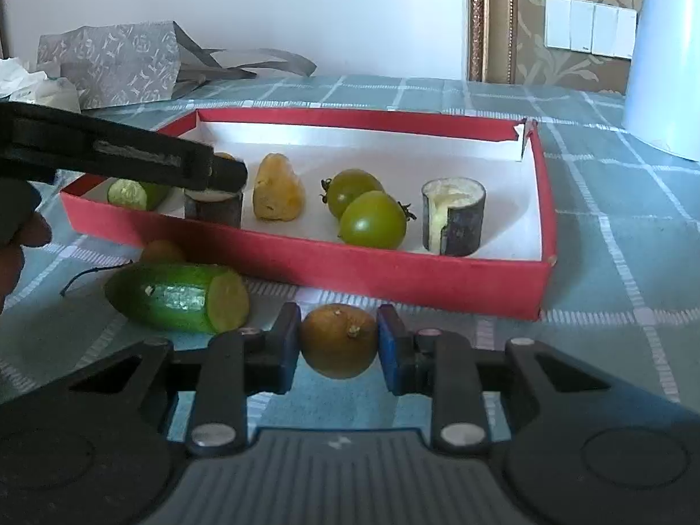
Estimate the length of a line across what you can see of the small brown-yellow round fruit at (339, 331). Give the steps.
Actual span ≈ 2.3 cm
Endpoints: (339, 303), (339, 379)
Apparent span = 379 - 303 = 76 px
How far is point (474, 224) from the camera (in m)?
0.223
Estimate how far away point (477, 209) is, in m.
0.218
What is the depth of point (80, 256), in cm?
25.3
